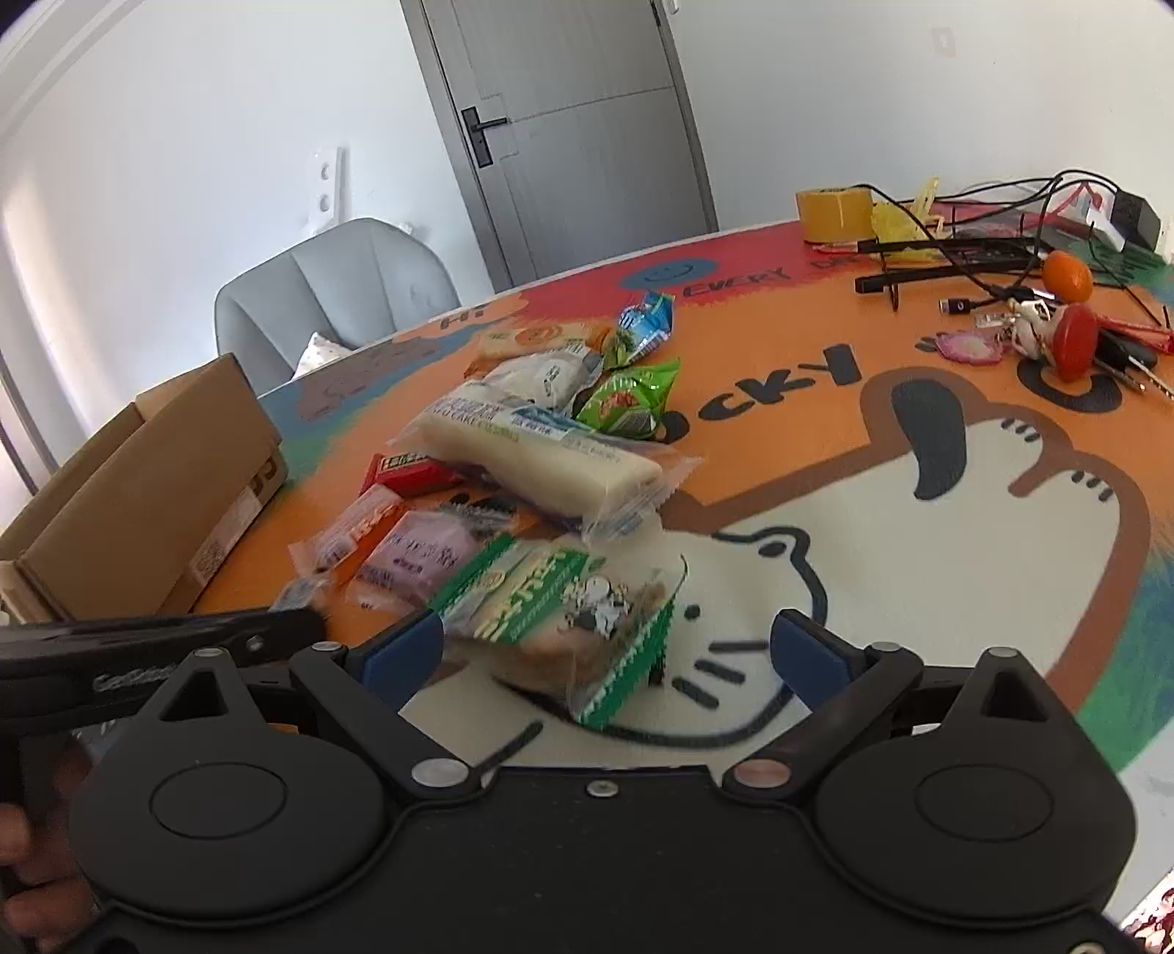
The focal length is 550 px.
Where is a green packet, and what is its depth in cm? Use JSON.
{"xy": [625, 405], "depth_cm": 25.0}
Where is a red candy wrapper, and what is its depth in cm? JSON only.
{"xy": [409, 475], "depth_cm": 26.3}
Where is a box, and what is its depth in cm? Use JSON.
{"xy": [132, 528], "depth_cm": 20.5}
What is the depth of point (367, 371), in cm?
49.8
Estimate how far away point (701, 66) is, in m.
1.376
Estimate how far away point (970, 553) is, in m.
0.156
